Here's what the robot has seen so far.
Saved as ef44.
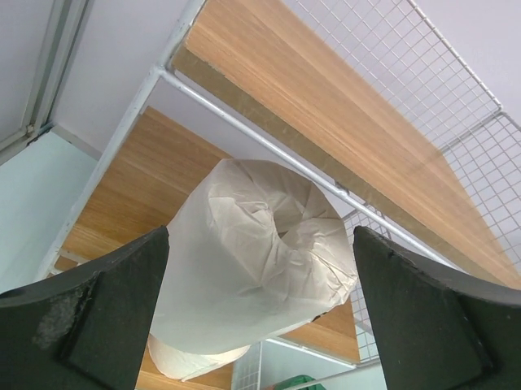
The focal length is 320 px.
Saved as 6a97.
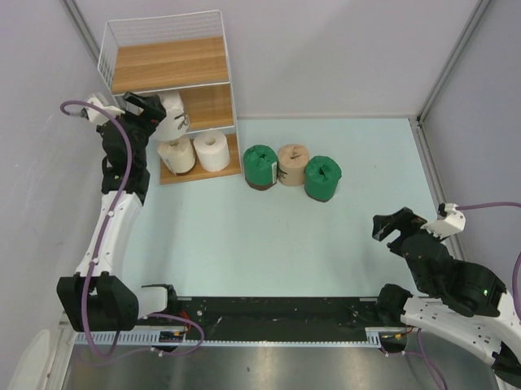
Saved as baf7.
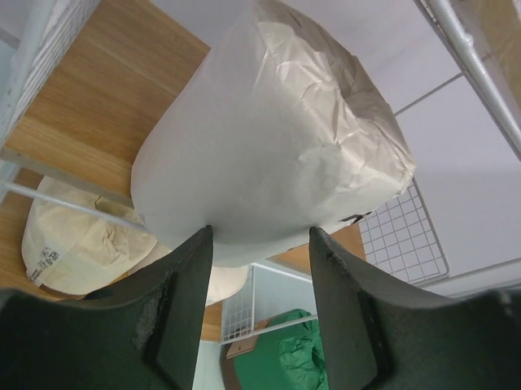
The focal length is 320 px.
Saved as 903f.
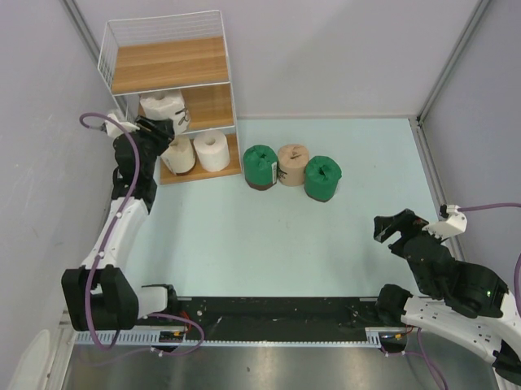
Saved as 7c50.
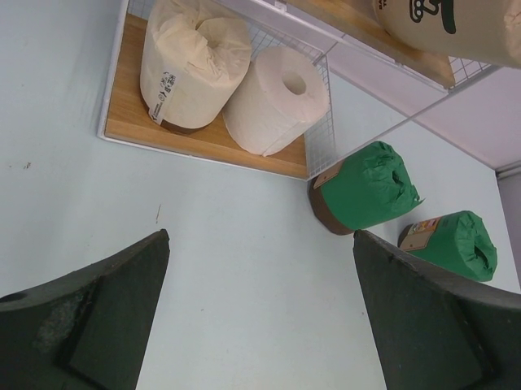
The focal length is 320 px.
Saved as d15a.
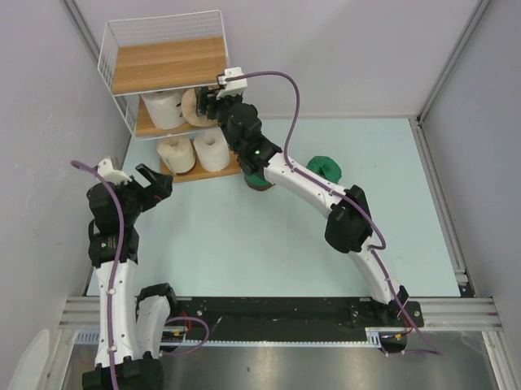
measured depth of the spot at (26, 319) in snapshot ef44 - 2.4 inches.
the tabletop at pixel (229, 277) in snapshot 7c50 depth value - 15.6 inches.
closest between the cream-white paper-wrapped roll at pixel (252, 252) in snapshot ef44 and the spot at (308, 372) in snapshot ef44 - The cream-white paper-wrapped roll at pixel (252, 252) in snapshot ef44.
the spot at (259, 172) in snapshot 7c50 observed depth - 18.6 inches.
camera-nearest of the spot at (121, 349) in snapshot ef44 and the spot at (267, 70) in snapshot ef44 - The spot at (121, 349) in snapshot ef44.
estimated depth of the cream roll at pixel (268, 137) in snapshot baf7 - 4.7 inches.
